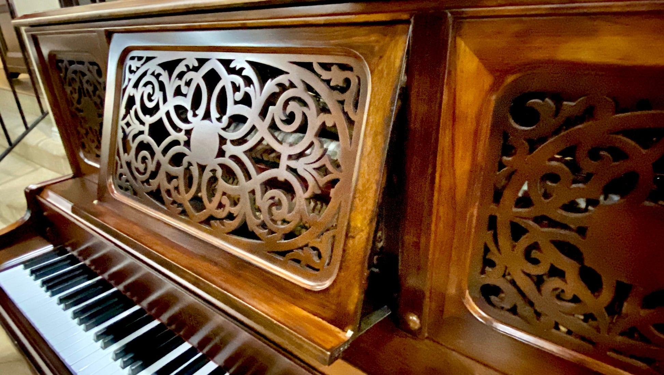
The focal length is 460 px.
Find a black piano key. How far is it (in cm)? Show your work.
Location: (105, 308)
Edges: (76, 320), (128, 299)
Size in the image = sqrt((128 - 76)^2 + (320 - 299)^2) = 56 px
Actual size: about 8.6 cm
Depth = focal length * actual size / size in the image = 460 * 8.6 / 56 = 70.6 cm
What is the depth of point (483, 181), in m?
0.398
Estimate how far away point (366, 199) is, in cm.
42.3
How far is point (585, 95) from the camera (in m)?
0.348
